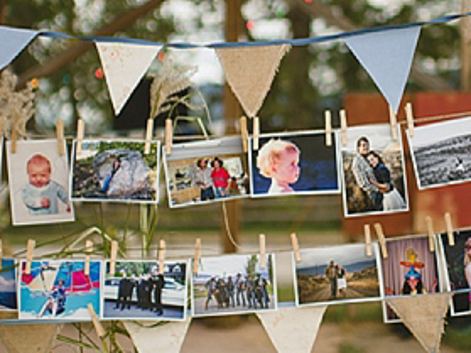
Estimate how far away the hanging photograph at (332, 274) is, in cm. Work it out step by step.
Edge pixels: (295, 275), (379, 275)
Actual size ≈ 21.5 cm
Size in the image = 379 - 295 = 84 px
Focal length ≈ 860 px
Depth = focal length · actual size / size in the image = 860 · 21.5 / 84 = 220.1 cm
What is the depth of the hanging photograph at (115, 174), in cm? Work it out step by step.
Edge pixels: (71, 171), (160, 171)
Actual size ≈ 22.4 cm
Size in the image = 160 - 71 = 89 px
Depth = focal length · actual size / size in the image = 860 · 22.4 / 89 = 216.4 cm
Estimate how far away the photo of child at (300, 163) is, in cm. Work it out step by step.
Edge pixels: (250, 163), (337, 163)
Actual size ≈ 22.4 cm
Size in the image = 337 - 250 = 87 px
Depth = focal length · actual size / size in the image = 860 · 22.4 / 87 = 221.4 cm
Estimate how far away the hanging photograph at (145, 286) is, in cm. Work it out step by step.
Edge pixels: (102, 289), (188, 289)
Actual size ≈ 21.3 cm
Size in the image = 188 - 102 = 86 px
Depth = focal length · actual size / size in the image = 860 · 21.3 / 86 = 213.0 cm
